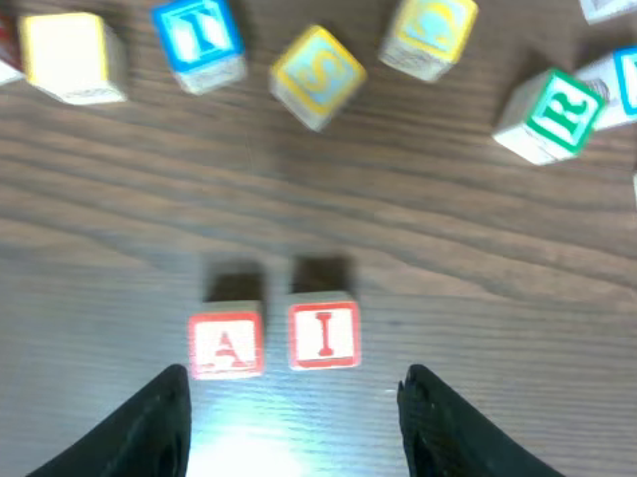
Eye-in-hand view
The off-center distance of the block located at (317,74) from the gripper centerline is 1.2 centimetres to the right.
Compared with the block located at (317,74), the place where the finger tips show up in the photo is lower.
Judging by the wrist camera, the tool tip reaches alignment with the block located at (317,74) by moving up.
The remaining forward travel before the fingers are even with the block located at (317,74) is 13.1 centimetres.
